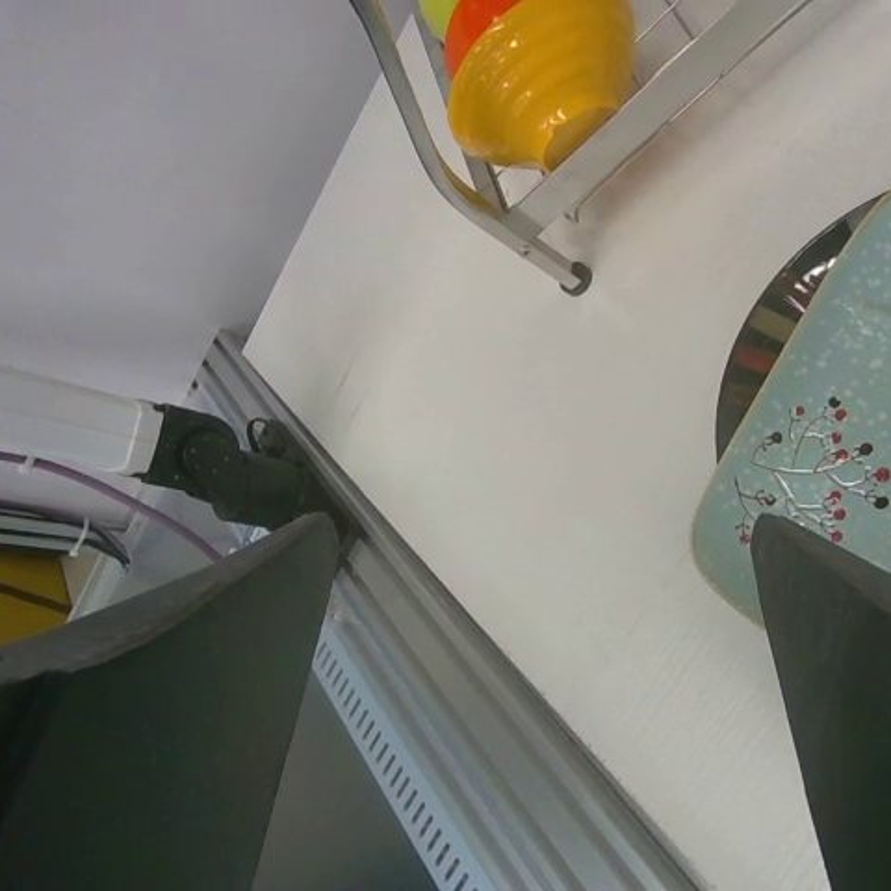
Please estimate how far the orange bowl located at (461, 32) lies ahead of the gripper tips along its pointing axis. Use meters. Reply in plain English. In the pointing direction, the distance still to close between the jaws and the orange bowl located at (461, 32) is 0.379 m.
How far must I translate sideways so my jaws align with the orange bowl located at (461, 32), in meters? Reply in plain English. The left-right offset of the orange bowl located at (461, 32) with respect to the end effector is 0.048 m to the left.
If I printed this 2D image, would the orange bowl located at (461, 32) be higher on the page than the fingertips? Yep.
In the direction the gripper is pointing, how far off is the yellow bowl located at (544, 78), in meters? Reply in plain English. The gripper's remaining advance to be level with the yellow bowl located at (544, 78) is 0.327 m.
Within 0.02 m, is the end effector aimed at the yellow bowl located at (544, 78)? Nope
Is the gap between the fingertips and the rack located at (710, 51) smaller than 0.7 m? Yep
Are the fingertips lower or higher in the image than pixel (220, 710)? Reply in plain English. In the image, the fingertips appear higher than pixel (220, 710).
